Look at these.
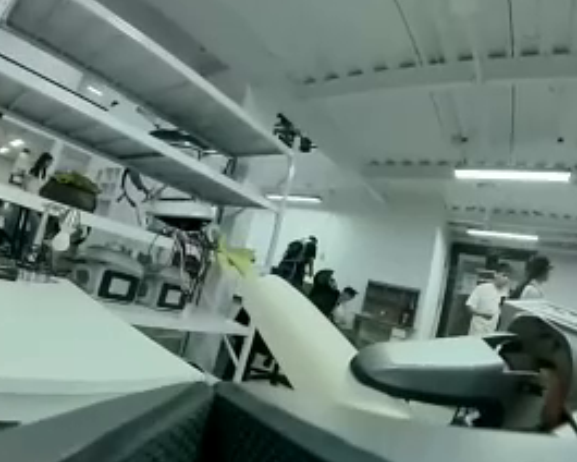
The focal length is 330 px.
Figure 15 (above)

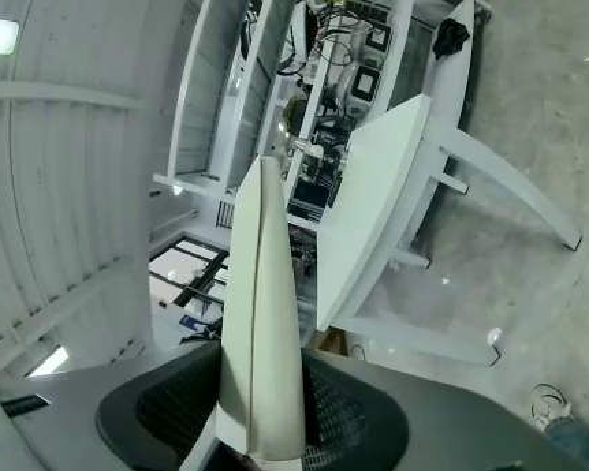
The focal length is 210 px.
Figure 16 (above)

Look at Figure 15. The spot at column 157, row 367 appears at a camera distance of 0.5 m.
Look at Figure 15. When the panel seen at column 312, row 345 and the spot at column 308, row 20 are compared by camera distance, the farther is the spot at column 308, row 20.
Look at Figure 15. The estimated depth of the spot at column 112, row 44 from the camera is 1.2 m.
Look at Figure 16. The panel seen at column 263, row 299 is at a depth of 0.1 m.
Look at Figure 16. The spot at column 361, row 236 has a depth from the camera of 0.5 m.
